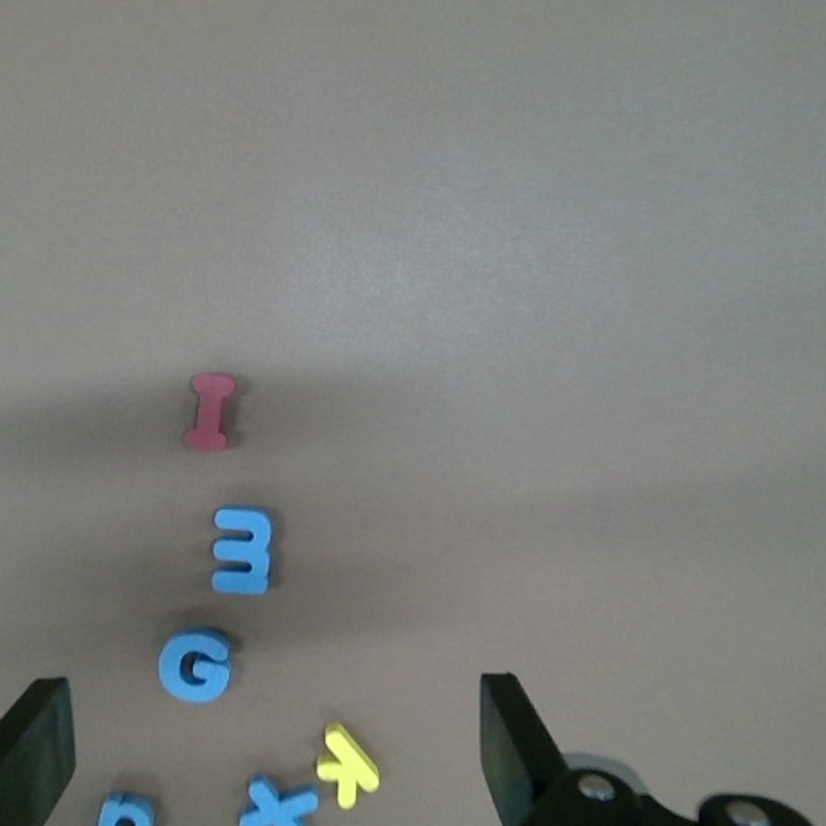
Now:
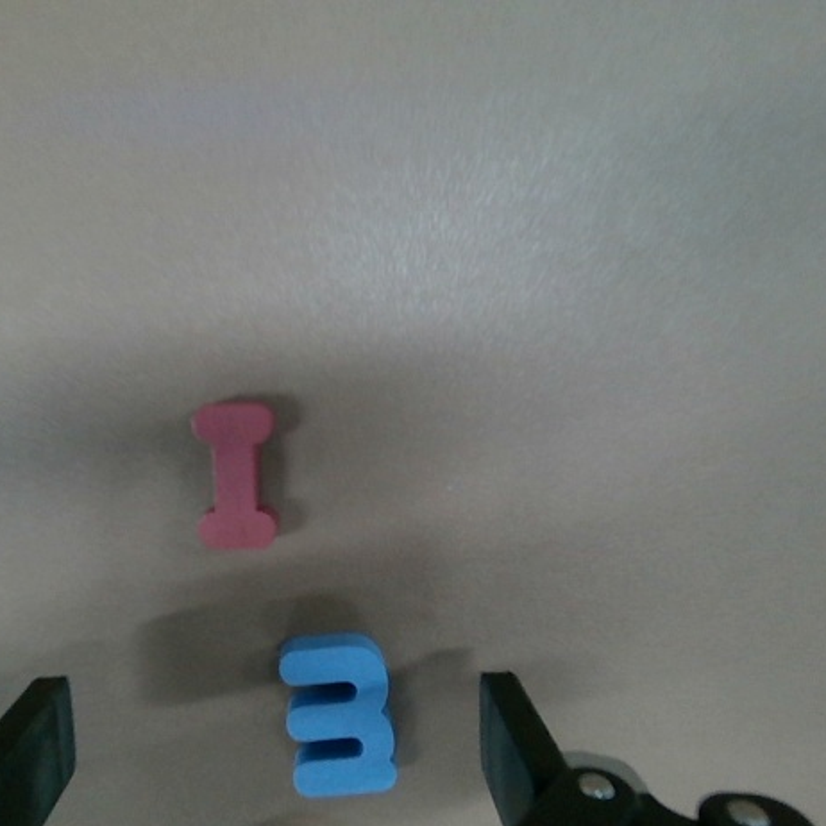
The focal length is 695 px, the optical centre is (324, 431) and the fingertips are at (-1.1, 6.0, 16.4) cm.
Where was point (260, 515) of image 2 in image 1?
[219, 435]
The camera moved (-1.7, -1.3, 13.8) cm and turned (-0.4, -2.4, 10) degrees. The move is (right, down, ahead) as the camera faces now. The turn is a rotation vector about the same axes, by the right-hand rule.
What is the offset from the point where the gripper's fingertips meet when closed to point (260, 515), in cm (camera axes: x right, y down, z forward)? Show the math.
Same point in image 1: (219, 435)
Lens distortion: small
Without the rotation = (219, 435) rotated by (0.4, 2.4, -10) degrees = (250, 446)
Disparity in y = 446 - 515 = -69 px
Pixels from centre = 446 - 431 = 15 px
Depth = (focal length · move down - pixels from centre · move ahead) / disparity = (695 · (-1.3) - 15 · 13.8) / (-69) = (-903.5 - 207) / (-69) = -1110.5 / (-69) = 16.1 cm
Right of the camera = (x - centre x) · depth / focal length = (260 - 324) · 16.1 / 695 = -1.5 cm
Down from the camera = (y - centre y) · depth / focal length = (515 - 431) · 16.1 / 695 = 1.9 cm
From the fingertips = (right, down, depth) - fingertips = (-1.5, 1.9, 16.1) - (-1.1, 6.0, 16.4) = (-0.4, -4.1, -0.3) cm
Between the fingers? no
